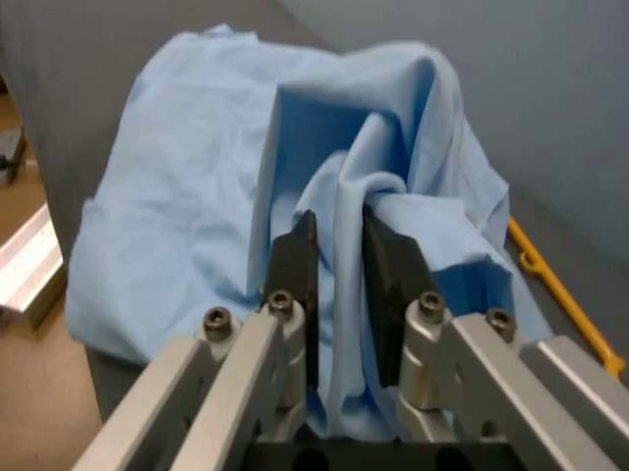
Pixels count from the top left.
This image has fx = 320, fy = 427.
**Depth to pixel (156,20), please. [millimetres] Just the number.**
593

